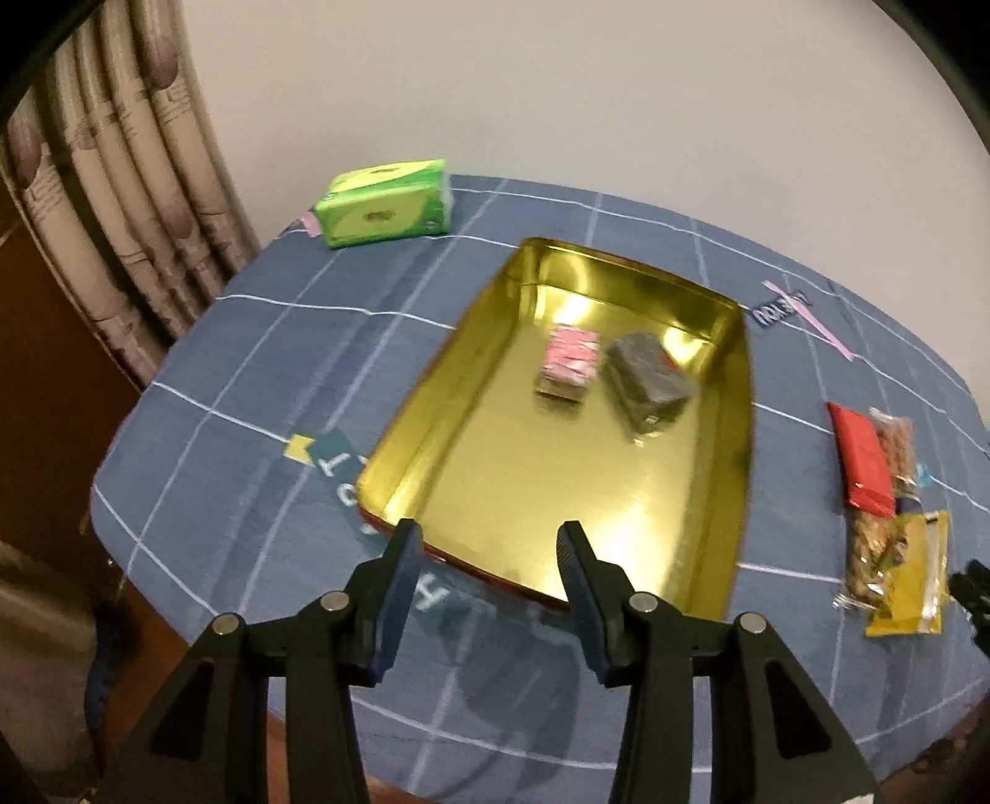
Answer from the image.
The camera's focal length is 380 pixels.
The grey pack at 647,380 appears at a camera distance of 216 mm.
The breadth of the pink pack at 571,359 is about 34 mm.
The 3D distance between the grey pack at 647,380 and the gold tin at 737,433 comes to 65 mm.
